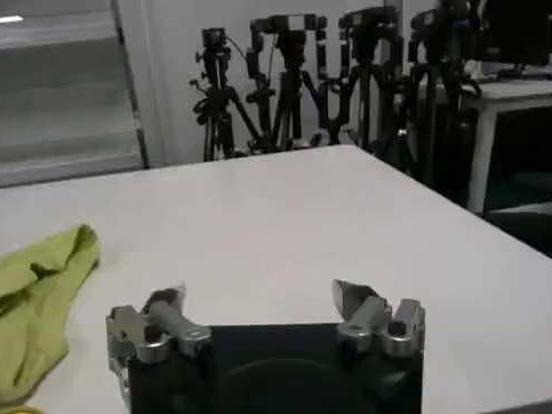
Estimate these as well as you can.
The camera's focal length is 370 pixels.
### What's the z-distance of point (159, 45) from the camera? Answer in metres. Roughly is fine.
1.50m

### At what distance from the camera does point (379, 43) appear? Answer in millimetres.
1341mm

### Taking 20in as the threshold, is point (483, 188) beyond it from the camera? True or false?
True

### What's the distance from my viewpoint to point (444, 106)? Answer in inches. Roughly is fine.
53in

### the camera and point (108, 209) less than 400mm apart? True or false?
False

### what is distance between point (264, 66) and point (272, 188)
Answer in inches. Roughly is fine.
38in

